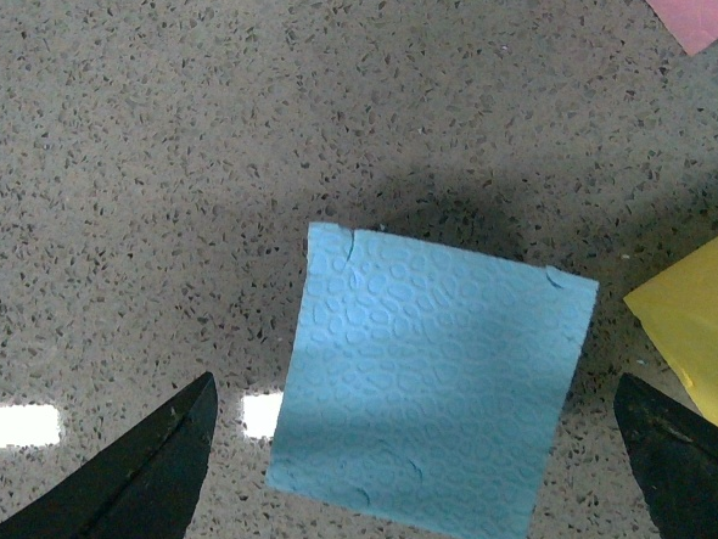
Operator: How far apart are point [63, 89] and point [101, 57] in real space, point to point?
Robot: Approximately 0.7 in
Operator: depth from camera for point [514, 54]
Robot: Approximately 5.8 in
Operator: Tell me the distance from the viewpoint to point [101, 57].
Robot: Approximately 6.5 in
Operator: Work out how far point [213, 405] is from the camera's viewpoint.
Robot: Approximately 3.9 in
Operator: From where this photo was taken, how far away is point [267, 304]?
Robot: Approximately 6.3 in
